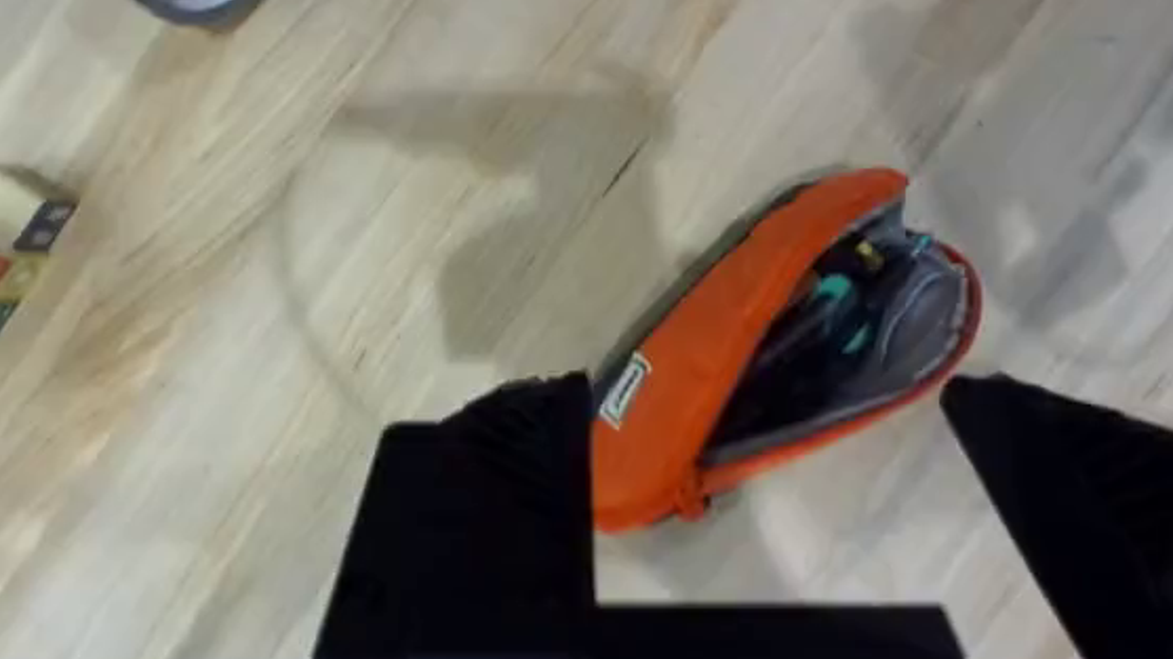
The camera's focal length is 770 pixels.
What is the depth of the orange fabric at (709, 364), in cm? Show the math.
Physical span ≈ 19.8 cm
Edge pixels: (605, 529), (828, 179)
Apparent span = √((828 - 605)² + (529 - 179)²) = 415 px
Distance = focal length × physical span / apparent span = 770 × 19.8 / 415 = 36.7 cm
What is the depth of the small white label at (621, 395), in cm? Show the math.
Physical span ≈ 3.7 cm
Edge pixels: (607, 421), (643, 357)
Apparent span = √((643 - 607)² + (421 - 357)²) = 73 px
Distance = focal length × physical span / apparent span = 770 × 3.7 / 73 = 39.0 cm
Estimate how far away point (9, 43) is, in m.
0.378
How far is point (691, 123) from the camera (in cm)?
41.4
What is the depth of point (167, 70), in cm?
38.7
